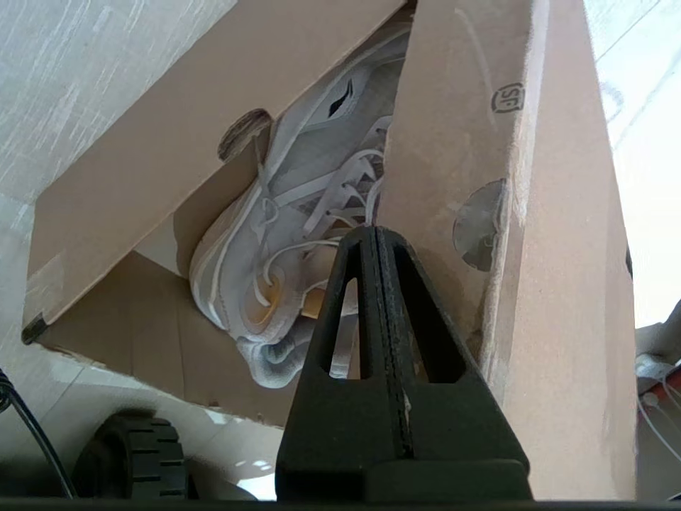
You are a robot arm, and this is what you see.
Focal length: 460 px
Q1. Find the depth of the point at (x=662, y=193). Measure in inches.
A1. 21.9 in.

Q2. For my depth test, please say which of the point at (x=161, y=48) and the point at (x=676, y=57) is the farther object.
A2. The point at (x=676, y=57).

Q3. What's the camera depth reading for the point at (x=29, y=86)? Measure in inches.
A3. 9.6 in.

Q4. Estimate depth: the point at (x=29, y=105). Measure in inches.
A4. 9.8 in.

